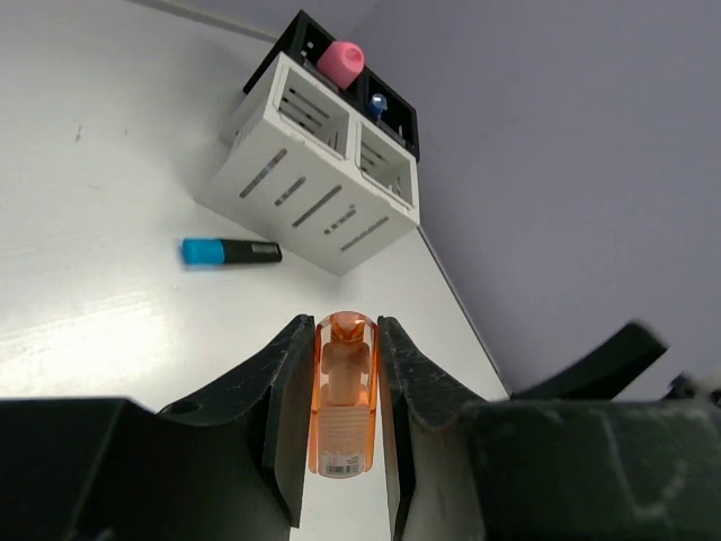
the spot at [670, 363] range from camera - 57.8cm
camera range to the spot at [177, 303] - 37.1cm
the spot at [542, 283]–the spot at [411, 139] distance - 30.6cm
camera-to-spot at [531, 289] distance - 68.0cm
sensor-to-spot at [411, 139] distance - 53.7cm
the spot at [238, 357]-the spot at [604, 219] closer to camera - the spot at [238, 357]
